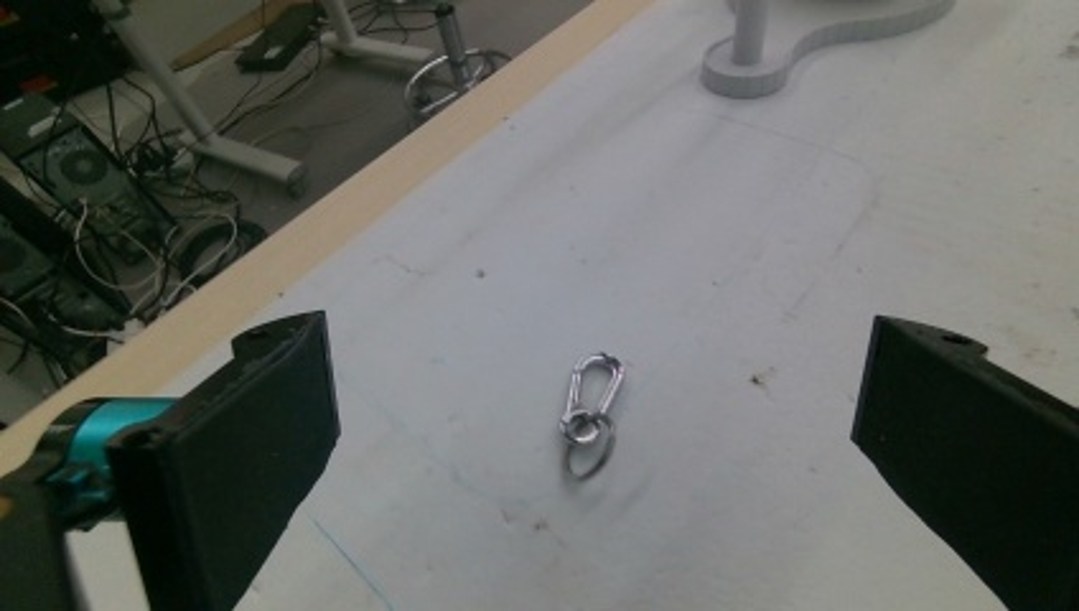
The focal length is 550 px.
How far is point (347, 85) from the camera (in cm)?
176.2
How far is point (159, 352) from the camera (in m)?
0.33
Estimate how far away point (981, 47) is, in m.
0.37
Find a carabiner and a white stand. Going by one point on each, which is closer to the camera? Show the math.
Carabiner: pixel (578, 426), depth ≈ 24.2 cm
White stand: pixel (751, 59), depth ≈ 37.1 cm
Compare the depths: 24.2 < 37.1
Answer: carabiner
